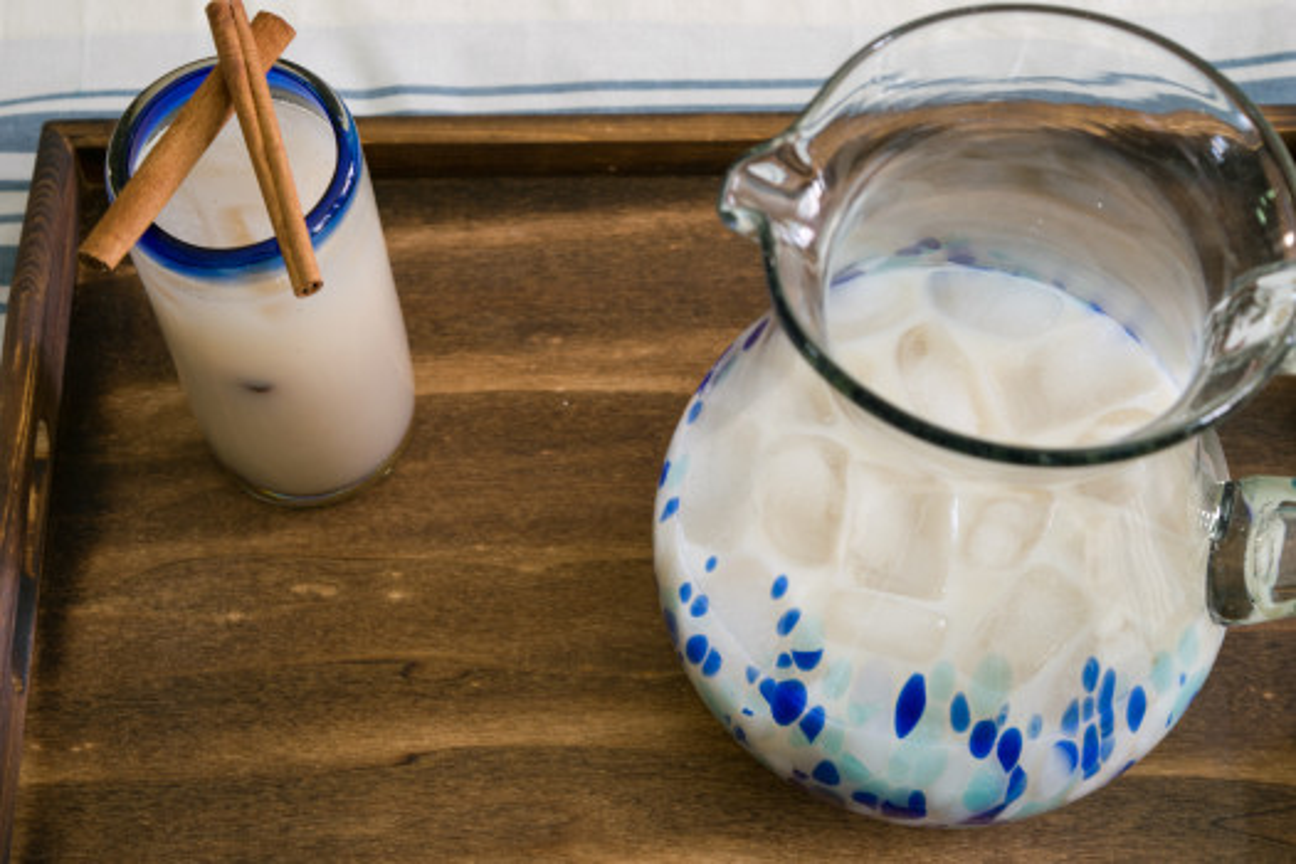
> The pitcher spout at (773, 196) — how wide is it in reality?
3 cm
> Report the point-to-point distance between the cinnamon stick at (174, 156) and the pitcher spout at (773, 196).
17 cm
> Find the true width of the blue rim on glass at (166, 109).
7 cm
